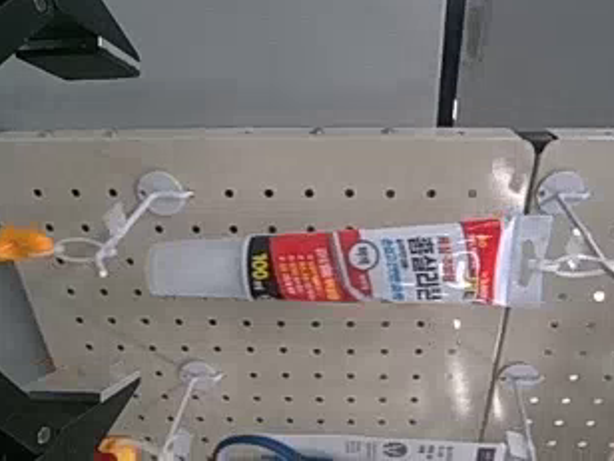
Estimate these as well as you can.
Guess the length of the red glue tube. Use centimeters. A rough figure will do.
20 cm

Does the red glue tube stretch wider than 7.2 cm? (Y/N)
N

